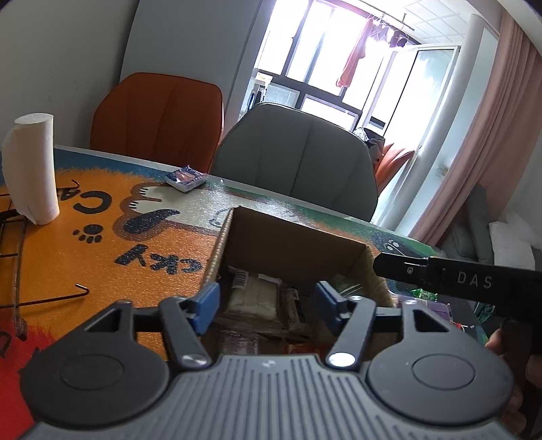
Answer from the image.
From where this photo was taken, how far away is the surface at 294,69 (cm)? 266.2
How far away from the viewer does the surface at 352,223 sit (cm)? 55.0
Tell me how far into the scene the surface at 306,325 sits, measured from the camera. Measure in cm. 24.5
Estimate the camera's range to the surface at 92,409. Measure in cm. 3.4
The surface at 233,108 and the surface at 62,293: which one is nearer to the camera? surface at 62,293
From the camera's point of view, is the surface at 60,269 more than 10 centimetres away? Yes.
